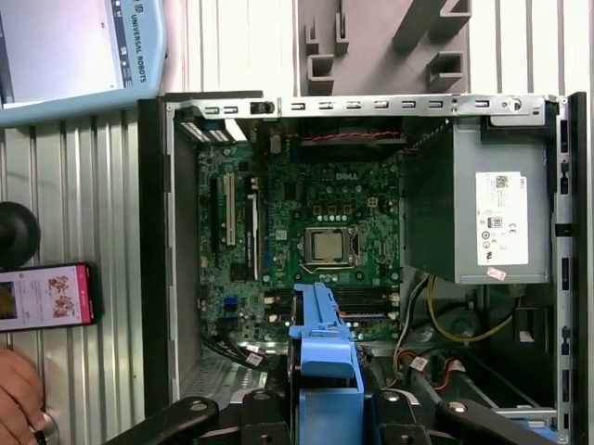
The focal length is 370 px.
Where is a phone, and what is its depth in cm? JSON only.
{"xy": [44, 297], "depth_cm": 45.7}
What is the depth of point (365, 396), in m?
0.122
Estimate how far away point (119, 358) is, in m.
0.470
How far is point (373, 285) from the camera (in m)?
0.449
